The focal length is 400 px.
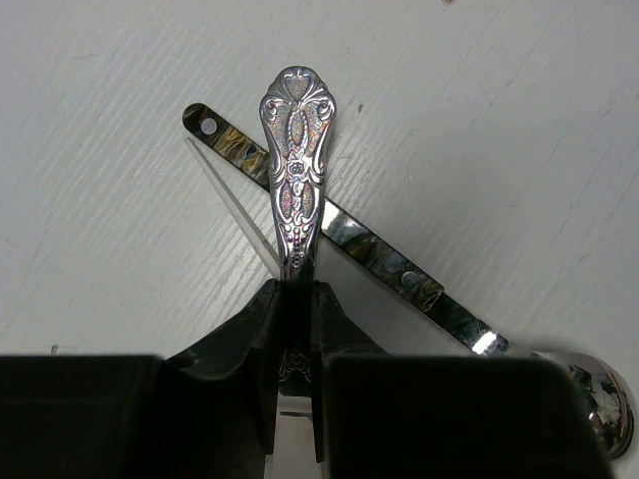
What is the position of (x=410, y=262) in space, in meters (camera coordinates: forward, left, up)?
(0.148, -0.033, -0.008)

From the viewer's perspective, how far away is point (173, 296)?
0.154 metres

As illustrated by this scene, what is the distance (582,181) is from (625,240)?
27mm

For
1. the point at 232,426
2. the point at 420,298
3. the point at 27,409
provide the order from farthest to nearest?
the point at 420,298, the point at 232,426, the point at 27,409

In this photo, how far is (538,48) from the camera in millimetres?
154

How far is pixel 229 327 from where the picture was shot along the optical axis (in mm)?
96

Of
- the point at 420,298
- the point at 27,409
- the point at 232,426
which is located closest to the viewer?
the point at 27,409

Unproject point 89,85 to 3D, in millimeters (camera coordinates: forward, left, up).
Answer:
(156, 91, 61)

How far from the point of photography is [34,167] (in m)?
0.155

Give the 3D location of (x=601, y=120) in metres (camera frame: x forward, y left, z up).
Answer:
(0.153, -0.108, 0.045)

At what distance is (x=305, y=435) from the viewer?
0.499 feet

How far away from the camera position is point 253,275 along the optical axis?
0.504 ft

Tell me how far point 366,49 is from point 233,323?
0.116m

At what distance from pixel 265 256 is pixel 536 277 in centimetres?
10.4

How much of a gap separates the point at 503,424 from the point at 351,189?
127 millimetres

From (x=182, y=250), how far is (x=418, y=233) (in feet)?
0.298

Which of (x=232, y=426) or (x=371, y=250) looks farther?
(x=371, y=250)

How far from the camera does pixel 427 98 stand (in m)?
0.154

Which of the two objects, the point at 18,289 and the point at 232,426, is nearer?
the point at 232,426

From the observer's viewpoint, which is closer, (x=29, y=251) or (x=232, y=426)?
(x=232, y=426)

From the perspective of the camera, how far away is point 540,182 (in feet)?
0.502

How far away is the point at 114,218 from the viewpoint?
15.5 centimetres

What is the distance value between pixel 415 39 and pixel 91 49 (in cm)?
12.7
